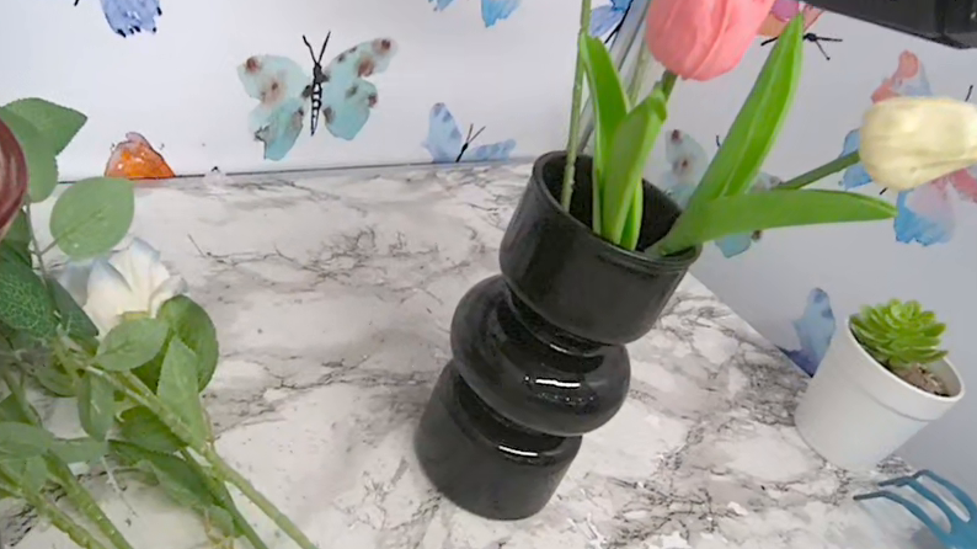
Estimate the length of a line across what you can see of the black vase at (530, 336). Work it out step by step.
True size: about 9.9 cm
Edge pixels: (461, 298), (626, 388)
Size in the image = sqrt((626 - 461)^2 + (388 - 298)^2) = 188 px
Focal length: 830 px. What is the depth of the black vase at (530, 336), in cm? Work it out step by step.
Depth = focal length * true size / size in the image = 830 * 9.9 / 188 = 43.7 cm
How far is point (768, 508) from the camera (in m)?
0.57
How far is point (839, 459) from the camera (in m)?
0.64
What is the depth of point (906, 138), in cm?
30.9
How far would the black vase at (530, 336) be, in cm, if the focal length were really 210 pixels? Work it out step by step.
Depth = focal length * true size / size in the image = 210 * 9.9 / 188 = 11.1 cm
